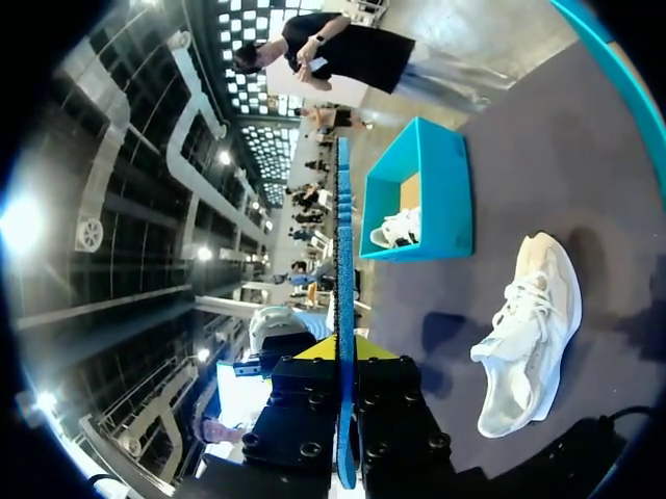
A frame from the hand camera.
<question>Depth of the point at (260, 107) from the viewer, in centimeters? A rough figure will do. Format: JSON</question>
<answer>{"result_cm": 538}</answer>
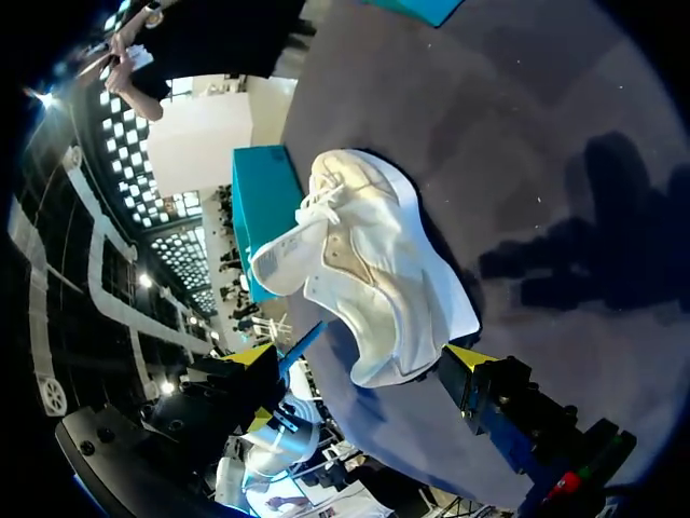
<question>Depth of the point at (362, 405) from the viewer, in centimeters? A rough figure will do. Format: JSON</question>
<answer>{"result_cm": 49}</answer>
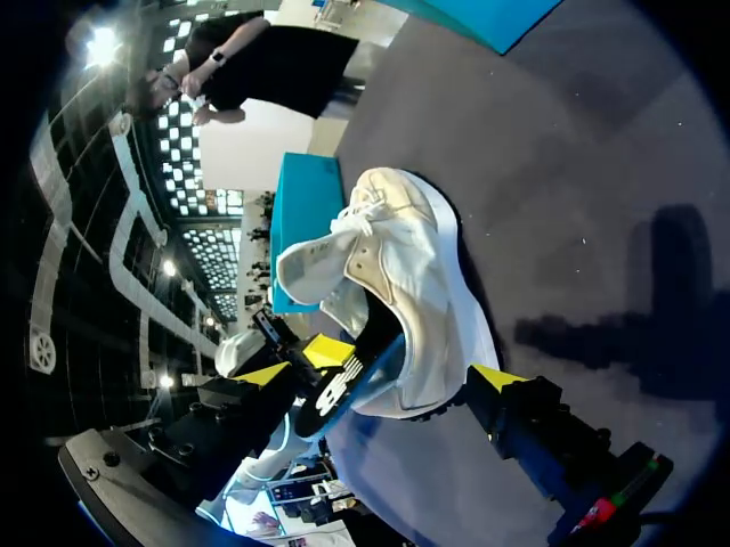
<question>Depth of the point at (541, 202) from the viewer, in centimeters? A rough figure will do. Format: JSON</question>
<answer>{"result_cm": 15}</answer>
